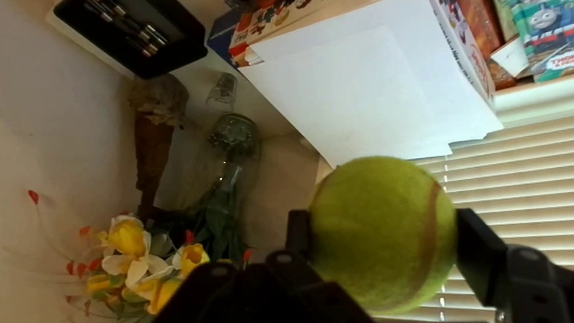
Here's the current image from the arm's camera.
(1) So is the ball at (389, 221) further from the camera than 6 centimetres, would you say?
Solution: yep
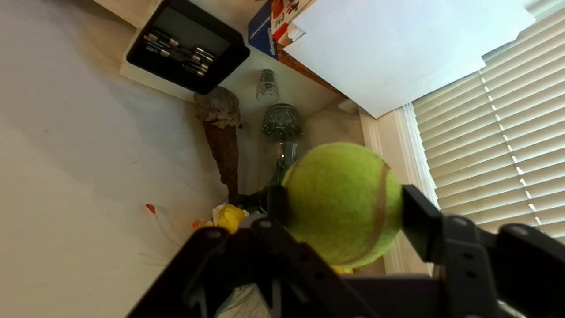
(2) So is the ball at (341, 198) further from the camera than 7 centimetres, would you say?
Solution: yep
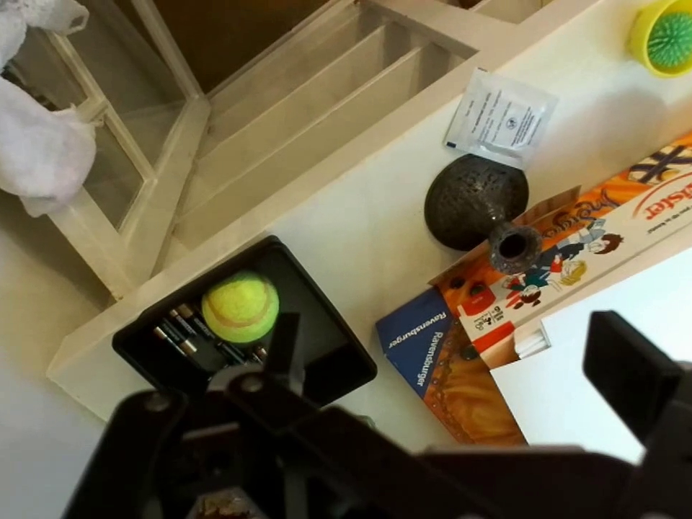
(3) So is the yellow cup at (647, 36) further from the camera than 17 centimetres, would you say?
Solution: yep
